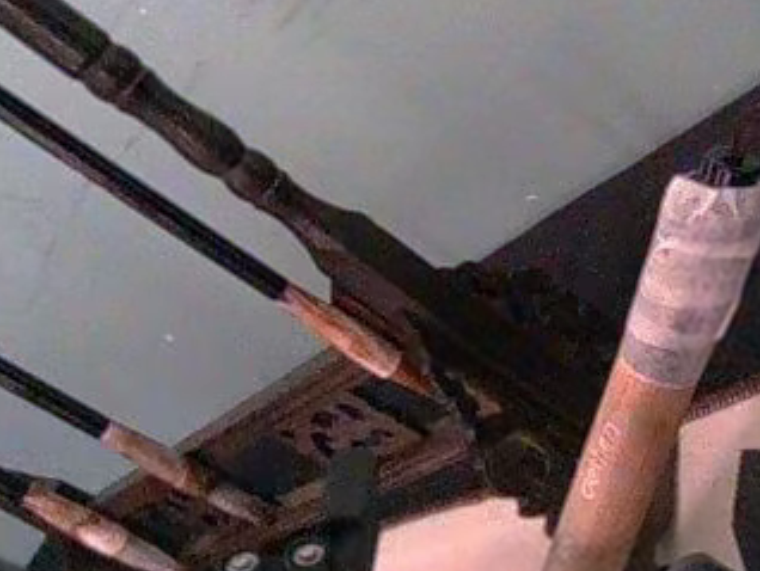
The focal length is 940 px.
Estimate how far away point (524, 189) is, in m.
0.469
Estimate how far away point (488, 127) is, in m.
0.446
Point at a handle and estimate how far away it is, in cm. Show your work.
Location: (622, 419)
Opposite edges: (597, 406), (679, 433)
Size in pixels = sqrt((679 - 597)**2 + (433 - 406)**2) = 86 px
Real size ~ 1.3 cm
Depth = focal length * real size / size in pixels = 940 * 1.3 / 86 = 14.2 cm
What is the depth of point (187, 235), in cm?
23.5
